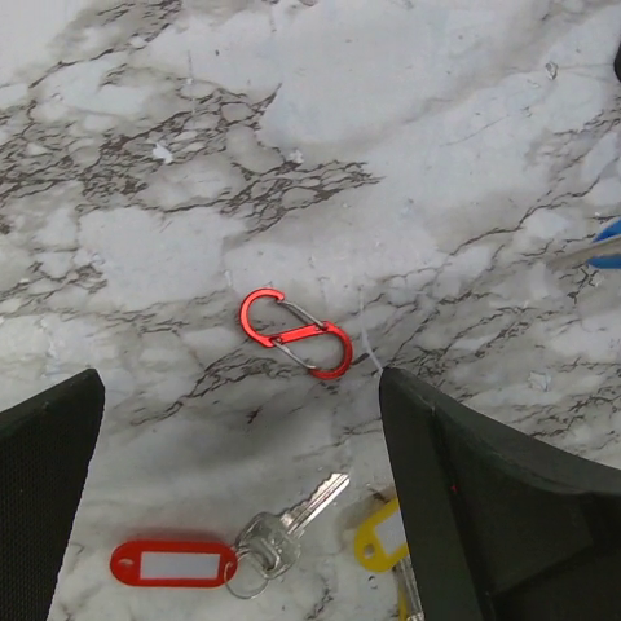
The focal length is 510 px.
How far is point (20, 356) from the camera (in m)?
0.19
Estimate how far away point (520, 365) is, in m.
0.23
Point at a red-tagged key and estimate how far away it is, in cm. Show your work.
Position in the image: (141, 562)
Edge pixels: (110, 562), (236, 565)
Apparent size = sqrt((236 - 110)^2 + (565 - 562)^2) = 126 px
Physical size ≈ 4.8 cm
Distance from the camera = focal length * physical size / apparent size = 510 * 4.8 / 126 = 19.4 cm
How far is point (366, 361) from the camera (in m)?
0.22
